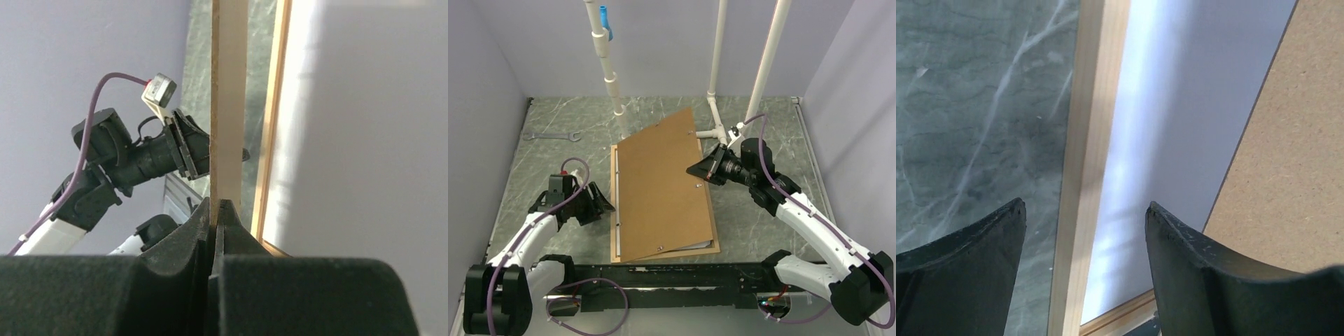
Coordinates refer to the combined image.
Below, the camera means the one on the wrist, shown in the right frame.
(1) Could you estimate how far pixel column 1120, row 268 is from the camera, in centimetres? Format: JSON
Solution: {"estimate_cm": 25.5}
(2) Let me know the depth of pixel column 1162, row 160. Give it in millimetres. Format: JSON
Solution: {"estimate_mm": 231}
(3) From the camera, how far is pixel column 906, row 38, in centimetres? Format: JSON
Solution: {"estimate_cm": 10.6}
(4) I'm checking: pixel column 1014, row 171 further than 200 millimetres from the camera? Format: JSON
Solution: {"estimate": false}
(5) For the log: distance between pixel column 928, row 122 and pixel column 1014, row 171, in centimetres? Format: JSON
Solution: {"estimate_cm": 4.8}
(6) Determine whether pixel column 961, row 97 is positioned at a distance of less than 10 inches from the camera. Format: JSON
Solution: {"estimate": true}
